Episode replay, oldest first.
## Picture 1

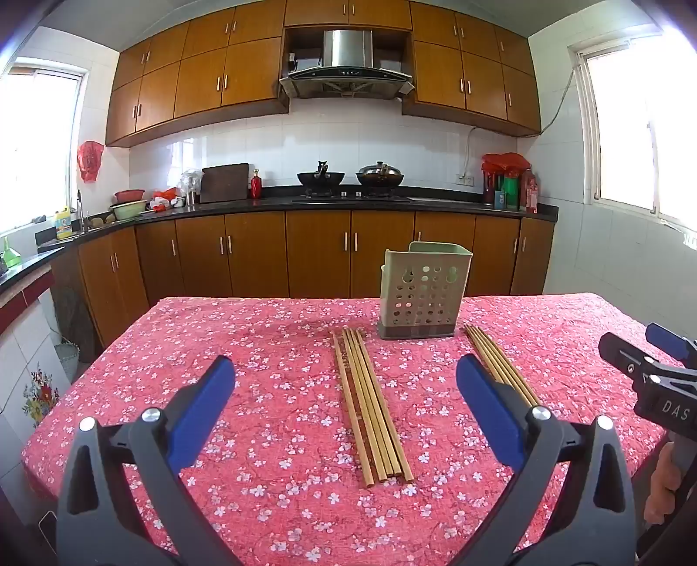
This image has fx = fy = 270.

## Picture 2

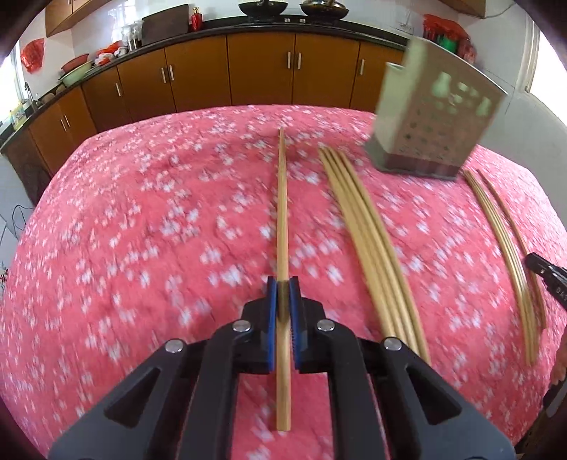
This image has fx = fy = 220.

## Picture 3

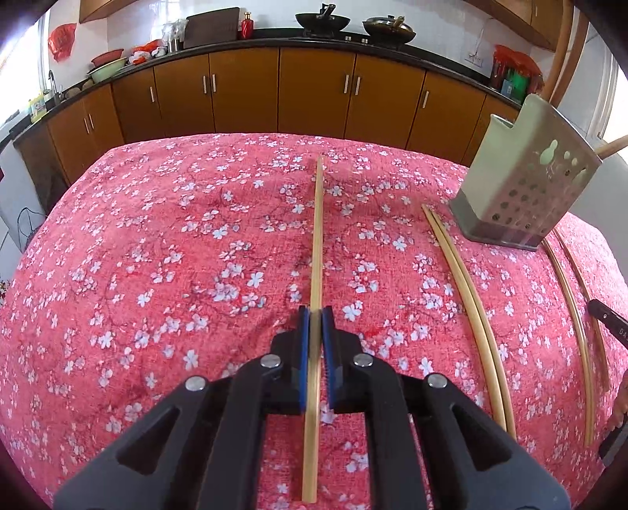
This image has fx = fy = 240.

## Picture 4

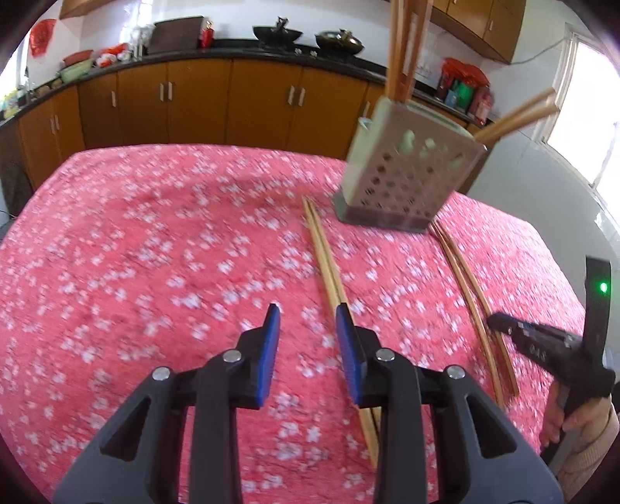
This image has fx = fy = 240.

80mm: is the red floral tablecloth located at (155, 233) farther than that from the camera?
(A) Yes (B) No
A
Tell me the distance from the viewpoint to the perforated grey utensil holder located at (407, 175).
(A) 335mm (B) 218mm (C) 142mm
B
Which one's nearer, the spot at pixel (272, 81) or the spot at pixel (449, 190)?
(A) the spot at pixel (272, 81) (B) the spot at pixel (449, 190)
B
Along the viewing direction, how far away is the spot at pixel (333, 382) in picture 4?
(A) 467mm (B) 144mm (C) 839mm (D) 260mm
B
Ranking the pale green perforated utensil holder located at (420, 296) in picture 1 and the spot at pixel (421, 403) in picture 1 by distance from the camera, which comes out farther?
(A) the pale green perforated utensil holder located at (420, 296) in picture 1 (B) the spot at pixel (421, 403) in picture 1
A
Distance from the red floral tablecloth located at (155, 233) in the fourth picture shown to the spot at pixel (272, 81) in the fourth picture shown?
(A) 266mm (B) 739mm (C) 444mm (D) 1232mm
D
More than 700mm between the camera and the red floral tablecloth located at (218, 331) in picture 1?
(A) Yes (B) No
B
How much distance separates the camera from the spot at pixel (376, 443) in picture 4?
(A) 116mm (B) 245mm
A
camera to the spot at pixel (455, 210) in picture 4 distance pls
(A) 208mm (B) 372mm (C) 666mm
B
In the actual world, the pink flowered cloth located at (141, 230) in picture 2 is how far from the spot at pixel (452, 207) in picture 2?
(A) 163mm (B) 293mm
B
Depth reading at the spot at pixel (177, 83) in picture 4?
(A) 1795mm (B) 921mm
B
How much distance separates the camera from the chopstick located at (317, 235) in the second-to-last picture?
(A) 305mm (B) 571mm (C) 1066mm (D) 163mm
D
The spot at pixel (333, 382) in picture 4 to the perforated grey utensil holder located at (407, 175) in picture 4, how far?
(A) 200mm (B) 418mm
A
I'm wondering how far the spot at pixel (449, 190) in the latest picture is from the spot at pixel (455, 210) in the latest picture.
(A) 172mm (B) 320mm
A
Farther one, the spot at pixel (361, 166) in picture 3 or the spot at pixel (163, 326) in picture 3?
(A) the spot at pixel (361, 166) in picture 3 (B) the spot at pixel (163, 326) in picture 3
A
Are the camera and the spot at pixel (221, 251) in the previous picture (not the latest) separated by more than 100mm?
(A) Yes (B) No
A
